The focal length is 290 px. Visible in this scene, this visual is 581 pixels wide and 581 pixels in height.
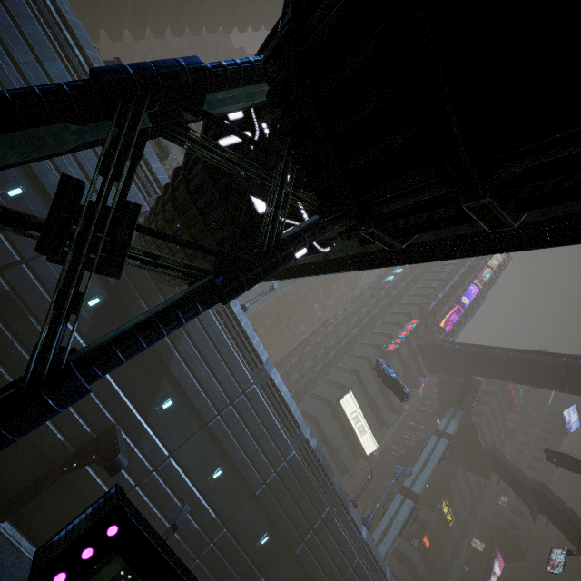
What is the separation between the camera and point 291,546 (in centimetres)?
2005

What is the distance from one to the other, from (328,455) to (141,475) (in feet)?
91.7

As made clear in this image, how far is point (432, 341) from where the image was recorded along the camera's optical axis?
45.6m

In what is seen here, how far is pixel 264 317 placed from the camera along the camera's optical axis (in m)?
62.7

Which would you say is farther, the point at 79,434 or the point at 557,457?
the point at 557,457

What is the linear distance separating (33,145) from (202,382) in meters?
15.5

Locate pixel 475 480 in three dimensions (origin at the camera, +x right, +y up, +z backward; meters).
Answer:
(35.14, -36.17, -55.25)

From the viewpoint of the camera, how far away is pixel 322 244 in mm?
6824

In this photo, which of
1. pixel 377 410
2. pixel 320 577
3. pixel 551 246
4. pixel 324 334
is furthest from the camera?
pixel 324 334

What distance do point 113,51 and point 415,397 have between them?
297 feet

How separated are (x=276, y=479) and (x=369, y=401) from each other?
91.0ft

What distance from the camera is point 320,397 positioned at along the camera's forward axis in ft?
130

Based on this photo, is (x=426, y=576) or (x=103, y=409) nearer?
(x=103, y=409)

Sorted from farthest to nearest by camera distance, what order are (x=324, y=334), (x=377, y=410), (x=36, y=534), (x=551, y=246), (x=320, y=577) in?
(x=324, y=334), (x=377, y=410), (x=320, y=577), (x=36, y=534), (x=551, y=246)

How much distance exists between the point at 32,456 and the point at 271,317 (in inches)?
2019

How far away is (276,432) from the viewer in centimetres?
1967

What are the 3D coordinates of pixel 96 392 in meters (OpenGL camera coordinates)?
(-9.43, -4.97, -14.13)

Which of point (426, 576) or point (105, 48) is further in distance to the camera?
point (105, 48)

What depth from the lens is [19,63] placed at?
1294 centimetres

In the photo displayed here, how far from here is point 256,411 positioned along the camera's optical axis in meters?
18.9

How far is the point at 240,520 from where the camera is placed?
18.2 metres

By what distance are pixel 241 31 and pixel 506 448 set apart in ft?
339

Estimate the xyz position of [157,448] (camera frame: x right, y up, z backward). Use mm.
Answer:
(-7107, -8417, -15523)
